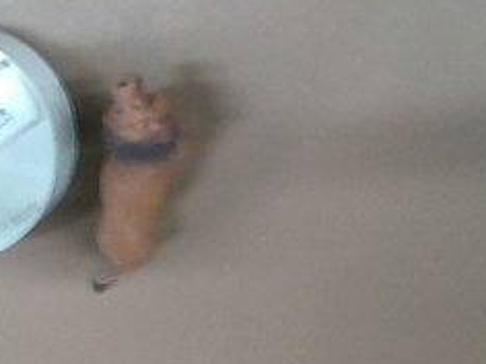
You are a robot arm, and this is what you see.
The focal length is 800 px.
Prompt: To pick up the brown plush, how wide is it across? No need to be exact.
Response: That'd be about 3 cm.

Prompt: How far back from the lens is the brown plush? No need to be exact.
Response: The camera is 34 cm from the brown plush.

